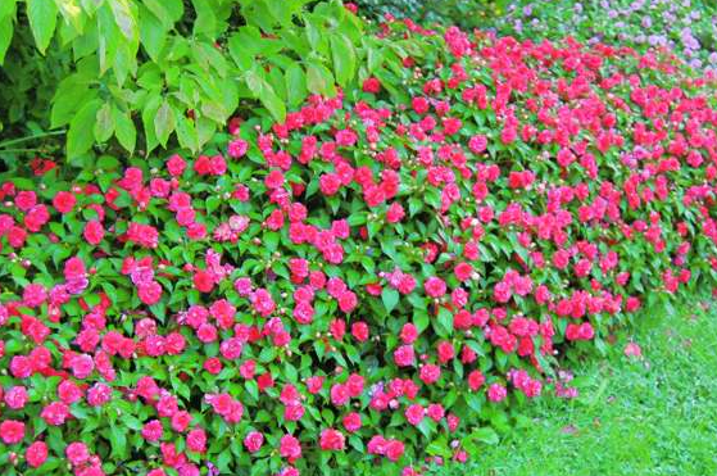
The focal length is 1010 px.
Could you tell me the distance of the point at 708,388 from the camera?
11.9 ft

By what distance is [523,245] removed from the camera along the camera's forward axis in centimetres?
354

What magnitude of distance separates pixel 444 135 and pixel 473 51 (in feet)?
2.81

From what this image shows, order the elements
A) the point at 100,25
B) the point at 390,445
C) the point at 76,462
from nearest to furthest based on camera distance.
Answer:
the point at 100,25 → the point at 76,462 → the point at 390,445

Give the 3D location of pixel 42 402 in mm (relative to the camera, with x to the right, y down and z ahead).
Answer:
(-799, 416, 2548)

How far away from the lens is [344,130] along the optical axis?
346 cm

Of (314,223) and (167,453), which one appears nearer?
(167,453)

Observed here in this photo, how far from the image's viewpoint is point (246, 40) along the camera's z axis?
3.16 m

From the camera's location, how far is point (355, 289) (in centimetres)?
317

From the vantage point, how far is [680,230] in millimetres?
4182

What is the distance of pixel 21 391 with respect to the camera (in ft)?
8.12

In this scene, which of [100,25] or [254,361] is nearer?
[100,25]

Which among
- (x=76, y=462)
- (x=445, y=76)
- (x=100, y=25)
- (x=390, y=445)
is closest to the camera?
(x=100, y=25)

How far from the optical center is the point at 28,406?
100 inches

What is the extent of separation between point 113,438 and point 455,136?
1829 mm

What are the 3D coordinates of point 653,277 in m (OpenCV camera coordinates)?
(1.19, 0.16, 4.04)

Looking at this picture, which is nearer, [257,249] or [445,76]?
[257,249]

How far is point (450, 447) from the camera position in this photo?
322 centimetres

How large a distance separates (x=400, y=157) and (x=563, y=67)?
1.58 m

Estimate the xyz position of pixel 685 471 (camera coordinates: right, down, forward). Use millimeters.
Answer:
(1025, 732, 3145)

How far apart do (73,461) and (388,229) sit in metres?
1.27

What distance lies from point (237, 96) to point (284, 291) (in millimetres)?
602

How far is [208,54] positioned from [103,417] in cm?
108
